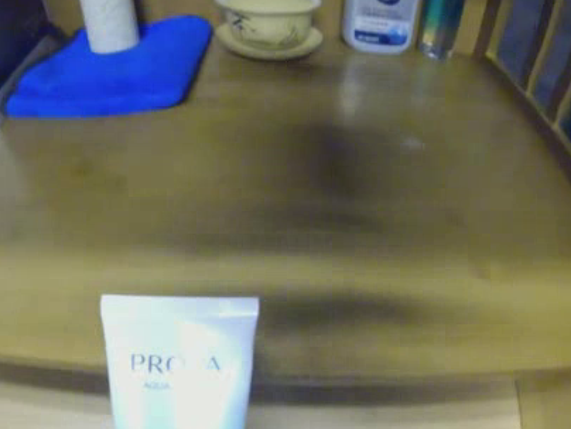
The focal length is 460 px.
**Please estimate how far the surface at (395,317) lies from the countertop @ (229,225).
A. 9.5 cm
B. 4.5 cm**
A.

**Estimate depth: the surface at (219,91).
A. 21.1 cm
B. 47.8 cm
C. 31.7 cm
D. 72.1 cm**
C.

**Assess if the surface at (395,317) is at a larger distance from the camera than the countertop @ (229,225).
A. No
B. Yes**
A.

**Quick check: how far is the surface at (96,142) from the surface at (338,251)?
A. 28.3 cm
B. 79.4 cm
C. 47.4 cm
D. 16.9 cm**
D.

